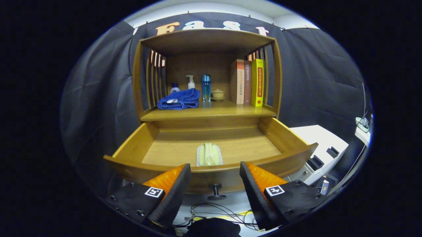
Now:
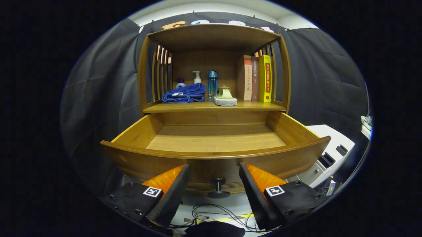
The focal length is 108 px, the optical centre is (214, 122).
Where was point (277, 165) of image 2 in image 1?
hidden
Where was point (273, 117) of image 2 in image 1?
[264, 121]
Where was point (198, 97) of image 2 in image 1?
[192, 103]
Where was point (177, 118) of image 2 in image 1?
[172, 124]
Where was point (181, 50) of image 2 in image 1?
[175, 54]
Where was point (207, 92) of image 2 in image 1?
[201, 96]
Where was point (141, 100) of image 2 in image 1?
[138, 108]
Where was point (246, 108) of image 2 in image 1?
[238, 115]
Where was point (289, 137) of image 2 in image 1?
[279, 141]
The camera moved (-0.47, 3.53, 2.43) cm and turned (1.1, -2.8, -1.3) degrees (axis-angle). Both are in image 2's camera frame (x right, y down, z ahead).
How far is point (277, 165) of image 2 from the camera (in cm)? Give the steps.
Same point in image 1: hidden, so can't triangulate
Depth by eye ~ 14.3 cm
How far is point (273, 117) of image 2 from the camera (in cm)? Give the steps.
Same point in image 1: (264, 121)
Lens distortion: too large to triangulate
Depth by eye ~ 43.0 cm
